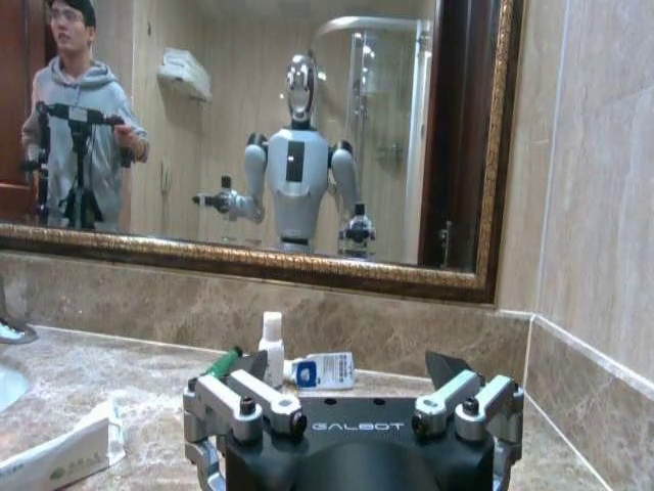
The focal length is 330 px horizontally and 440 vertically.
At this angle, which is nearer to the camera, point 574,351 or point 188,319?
point 574,351

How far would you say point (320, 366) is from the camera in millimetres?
636

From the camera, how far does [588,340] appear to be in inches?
21.22

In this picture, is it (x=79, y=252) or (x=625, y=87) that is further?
(x=79, y=252)

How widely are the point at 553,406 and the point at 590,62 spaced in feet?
1.53

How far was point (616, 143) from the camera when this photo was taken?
0.52 metres

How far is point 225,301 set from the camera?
730 millimetres

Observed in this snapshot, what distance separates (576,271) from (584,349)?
0.345ft

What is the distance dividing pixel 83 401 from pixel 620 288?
2.750ft

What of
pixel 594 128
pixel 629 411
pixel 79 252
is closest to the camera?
pixel 629 411

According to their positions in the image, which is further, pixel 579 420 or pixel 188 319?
pixel 188 319

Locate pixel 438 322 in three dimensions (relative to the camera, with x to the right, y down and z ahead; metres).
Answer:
(0.227, 0.110, 0.697)

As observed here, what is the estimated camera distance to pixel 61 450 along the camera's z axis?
1.239 feet

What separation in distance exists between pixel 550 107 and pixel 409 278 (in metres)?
0.39

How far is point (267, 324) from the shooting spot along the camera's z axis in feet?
1.59

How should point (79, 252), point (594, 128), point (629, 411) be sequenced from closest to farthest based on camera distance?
point (629, 411) < point (594, 128) < point (79, 252)

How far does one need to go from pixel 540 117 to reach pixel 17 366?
1.07 metres

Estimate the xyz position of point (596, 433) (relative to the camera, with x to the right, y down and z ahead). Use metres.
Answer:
(0.392, 0.199, 0.489)

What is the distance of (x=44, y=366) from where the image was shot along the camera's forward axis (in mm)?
619

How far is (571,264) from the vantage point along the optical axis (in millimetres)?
595

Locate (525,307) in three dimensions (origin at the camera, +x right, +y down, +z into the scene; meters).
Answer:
(0.407, 0.085, 0.691)

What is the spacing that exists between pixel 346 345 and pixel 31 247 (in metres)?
0.74

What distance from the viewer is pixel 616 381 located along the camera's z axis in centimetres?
45.9
